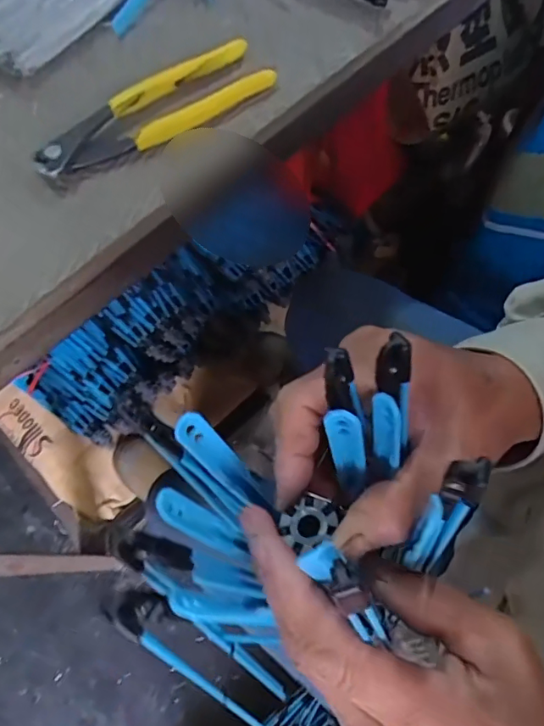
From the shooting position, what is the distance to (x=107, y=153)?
0.33 meters

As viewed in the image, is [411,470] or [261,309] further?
[261,309]

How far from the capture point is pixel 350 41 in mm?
357

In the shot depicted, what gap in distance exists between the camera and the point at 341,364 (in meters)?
0.15

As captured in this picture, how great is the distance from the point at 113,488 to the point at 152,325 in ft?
1.07

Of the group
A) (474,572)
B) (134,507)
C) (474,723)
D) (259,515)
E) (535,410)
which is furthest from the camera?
(134,507)

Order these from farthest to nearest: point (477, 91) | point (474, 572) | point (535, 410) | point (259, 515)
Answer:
1. point (477, 91)
2. point (474, 572)
3. point (535, 410)
4. point (259, 515)

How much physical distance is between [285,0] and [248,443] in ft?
2.48

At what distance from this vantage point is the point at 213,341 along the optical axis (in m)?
0.77

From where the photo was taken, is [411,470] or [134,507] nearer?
[411,470]

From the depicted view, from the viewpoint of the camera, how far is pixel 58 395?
2.511 feet

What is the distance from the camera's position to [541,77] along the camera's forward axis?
27.79 inches

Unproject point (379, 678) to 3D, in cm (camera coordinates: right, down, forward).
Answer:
(3.2, 9.5, 15.4)

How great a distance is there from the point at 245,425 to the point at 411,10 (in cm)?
75.7

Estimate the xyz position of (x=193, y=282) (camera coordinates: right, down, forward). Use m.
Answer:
(-0.116, -0.119, 0.751)

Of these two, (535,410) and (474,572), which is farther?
(474,572)

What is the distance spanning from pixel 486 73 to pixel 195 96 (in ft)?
1.59

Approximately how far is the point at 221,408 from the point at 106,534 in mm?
279

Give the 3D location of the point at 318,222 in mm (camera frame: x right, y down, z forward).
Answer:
(79, -239, 867)

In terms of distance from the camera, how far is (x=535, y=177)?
613mm

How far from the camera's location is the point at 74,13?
40.3 centimetres

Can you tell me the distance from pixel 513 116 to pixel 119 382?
0.92 metres

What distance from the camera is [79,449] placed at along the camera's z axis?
85.3 centimetres
